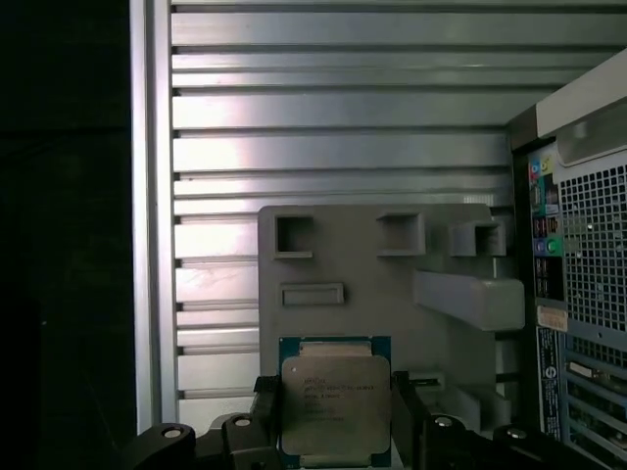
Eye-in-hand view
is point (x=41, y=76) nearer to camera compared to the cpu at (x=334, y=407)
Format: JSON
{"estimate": false}
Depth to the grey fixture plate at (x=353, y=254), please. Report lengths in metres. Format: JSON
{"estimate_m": 0.356}
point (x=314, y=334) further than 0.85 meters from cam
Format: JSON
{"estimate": false}
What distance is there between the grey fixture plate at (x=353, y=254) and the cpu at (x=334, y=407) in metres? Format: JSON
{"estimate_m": 0.215}
